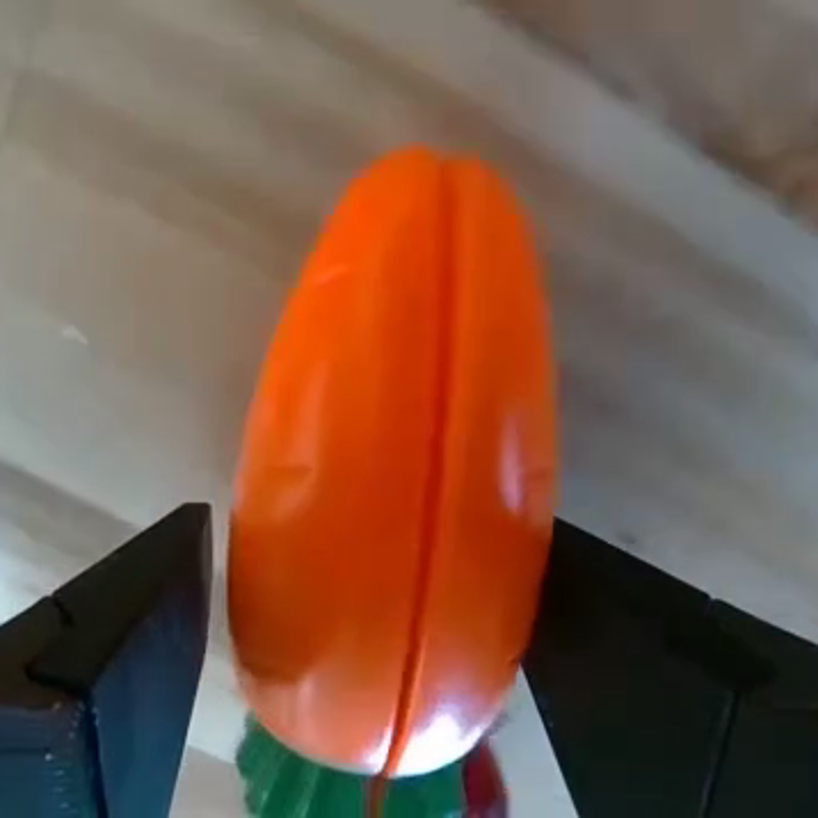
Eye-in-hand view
Question: Report fingertip-to-orange carrot range.
Answer: 1.5 inches.

